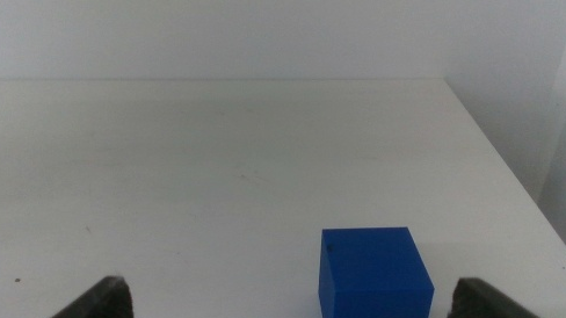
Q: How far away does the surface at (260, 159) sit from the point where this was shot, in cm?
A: roughly 47.1 centimeters
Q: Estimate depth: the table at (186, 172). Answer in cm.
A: roughly 44.9 centimeters
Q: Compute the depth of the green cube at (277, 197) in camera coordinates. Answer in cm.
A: No green cube in view, so I can't say.
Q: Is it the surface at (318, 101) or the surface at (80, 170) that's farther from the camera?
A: the surface at (318, 101)
